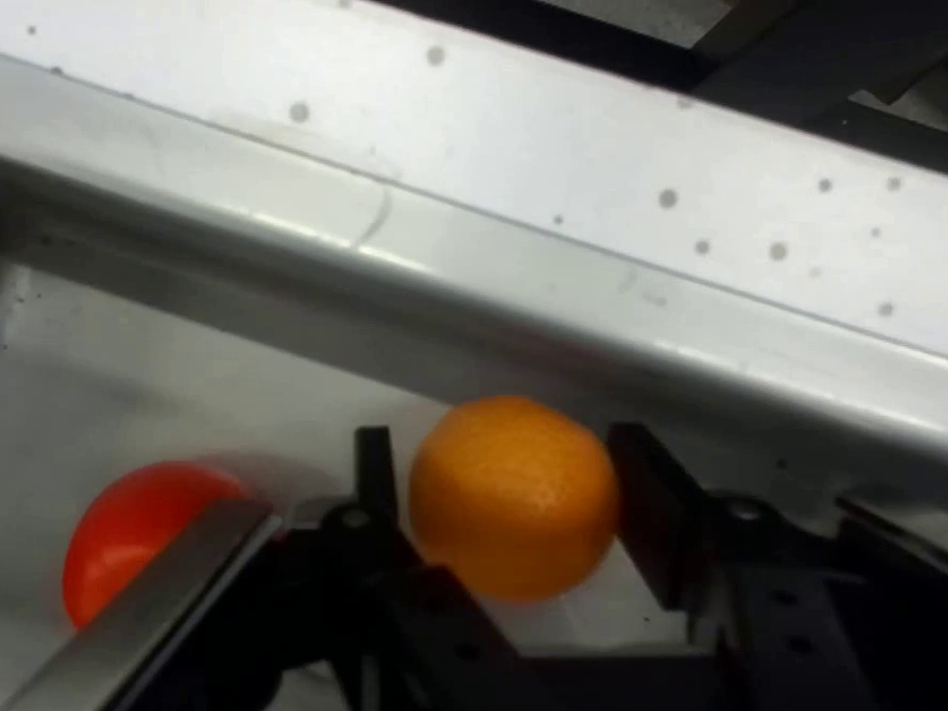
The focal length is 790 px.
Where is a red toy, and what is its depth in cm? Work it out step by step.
Position in the image: (142, 531)
Endpoints: (61, 583), (210, 466)
Size in the image = √((210 − 61)² + (583 − 466)²) = 189 px
Actual size ≈ 3.8 cm
Distance from the camera = focal length × actual size ÷ size in the image = 790 × 3.8 ÷ 189 = 15.9 cm
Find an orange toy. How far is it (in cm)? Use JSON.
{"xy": [515, 504], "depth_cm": 14.8}
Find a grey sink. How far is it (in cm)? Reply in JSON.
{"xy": [290, 219], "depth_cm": 11.9}
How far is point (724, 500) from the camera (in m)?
0.132
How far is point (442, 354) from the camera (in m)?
0.184
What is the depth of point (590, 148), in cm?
11.9
